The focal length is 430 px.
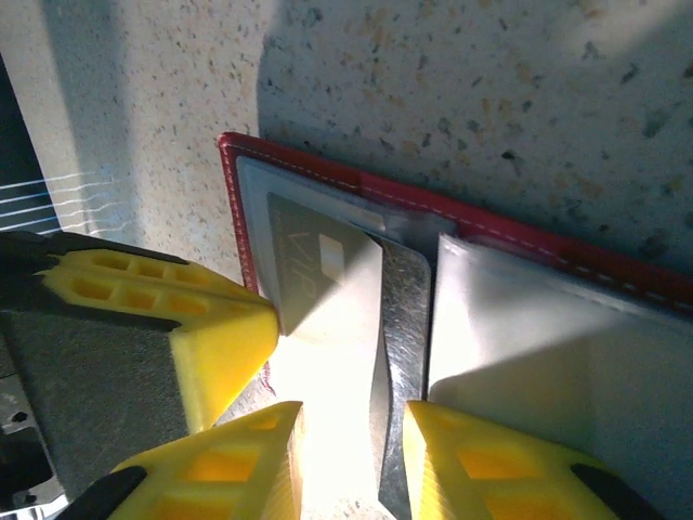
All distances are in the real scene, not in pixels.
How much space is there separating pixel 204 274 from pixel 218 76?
63 millimetres

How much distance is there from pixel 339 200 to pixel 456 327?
3.7 centimetres

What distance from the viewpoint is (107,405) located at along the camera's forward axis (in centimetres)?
10.2

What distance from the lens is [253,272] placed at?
5.47 inches

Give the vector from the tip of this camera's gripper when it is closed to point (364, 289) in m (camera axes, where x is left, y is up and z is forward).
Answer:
(-0.002, 0.029, 0.006)

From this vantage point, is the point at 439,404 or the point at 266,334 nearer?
the point at 439,404

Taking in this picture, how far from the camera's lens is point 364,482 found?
13.9 centimetres

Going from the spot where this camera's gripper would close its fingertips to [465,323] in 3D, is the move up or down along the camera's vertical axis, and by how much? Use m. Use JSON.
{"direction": "up", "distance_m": 0.024}

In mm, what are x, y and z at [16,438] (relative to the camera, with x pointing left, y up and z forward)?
(84, -44, 107)

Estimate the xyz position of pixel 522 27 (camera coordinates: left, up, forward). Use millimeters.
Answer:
(-26, 35, 62)

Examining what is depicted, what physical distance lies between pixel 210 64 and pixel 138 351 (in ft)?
0.296

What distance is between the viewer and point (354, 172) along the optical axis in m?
0.092

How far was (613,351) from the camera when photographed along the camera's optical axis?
0.059m

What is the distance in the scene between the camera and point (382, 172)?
0.304 feet

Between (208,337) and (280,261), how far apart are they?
29 millimetres

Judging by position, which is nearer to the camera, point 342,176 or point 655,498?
point 655,498

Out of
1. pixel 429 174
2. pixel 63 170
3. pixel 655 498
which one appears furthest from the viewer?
pixel 63 170

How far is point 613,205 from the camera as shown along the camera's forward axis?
61 mm

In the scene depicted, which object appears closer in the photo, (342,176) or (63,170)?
(342,176)

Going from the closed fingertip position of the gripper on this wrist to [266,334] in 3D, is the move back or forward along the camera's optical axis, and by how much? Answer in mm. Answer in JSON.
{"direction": "forward", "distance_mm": 38}

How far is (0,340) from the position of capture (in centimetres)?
9.3

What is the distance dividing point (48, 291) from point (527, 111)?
4.27 inches

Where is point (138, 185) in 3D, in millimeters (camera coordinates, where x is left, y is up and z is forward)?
(116, 43, 233)

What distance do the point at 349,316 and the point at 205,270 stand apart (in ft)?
0.196

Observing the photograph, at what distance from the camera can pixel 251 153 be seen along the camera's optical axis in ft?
0.384

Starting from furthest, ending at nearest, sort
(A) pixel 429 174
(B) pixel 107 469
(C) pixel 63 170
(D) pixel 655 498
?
(C) pixel 63 170
(B) pixel 107 469
(A) pixel 429 174
(D) pixel 655 498

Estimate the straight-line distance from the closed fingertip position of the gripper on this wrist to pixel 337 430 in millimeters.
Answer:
50
